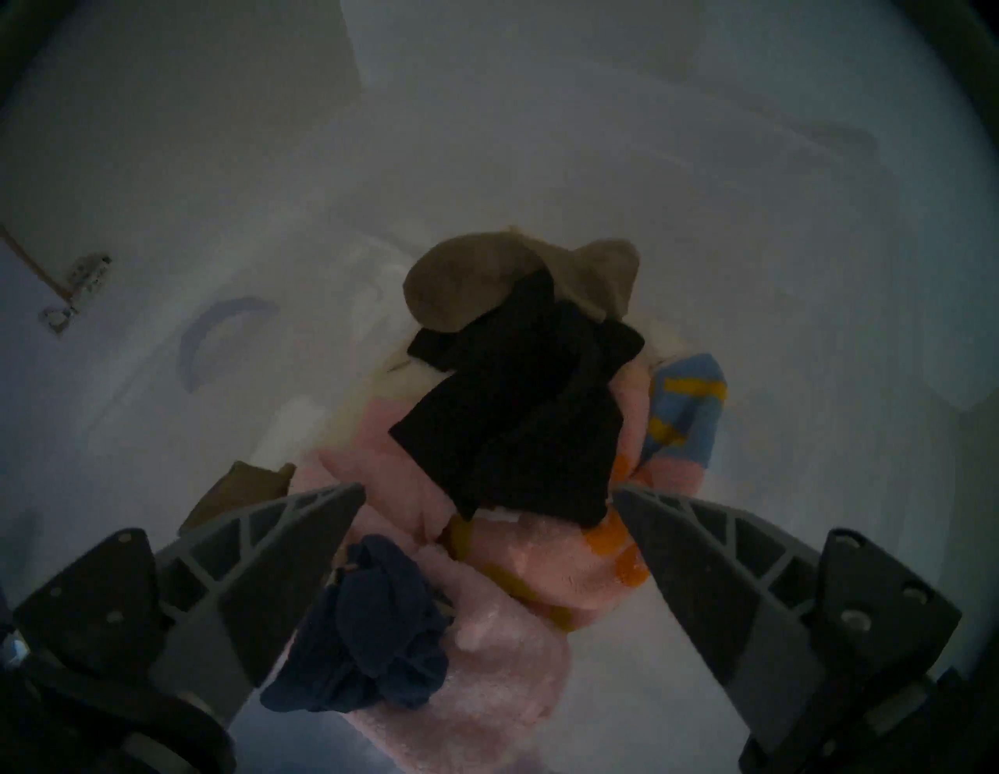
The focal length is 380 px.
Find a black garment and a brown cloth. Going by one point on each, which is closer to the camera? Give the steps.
Black garment: pixel (518, 431), depth ≈ 21.2 cm
Brown cloth: pixel (466, 275), depth ≈ 28.8 cm
Comparison: 21.2 < 28.8
Closer to the camera: black garment
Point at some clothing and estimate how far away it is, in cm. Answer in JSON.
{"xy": [365, 646], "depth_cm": 15.4}
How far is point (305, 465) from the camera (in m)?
0.222
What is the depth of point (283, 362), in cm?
37.1
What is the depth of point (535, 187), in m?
0.484
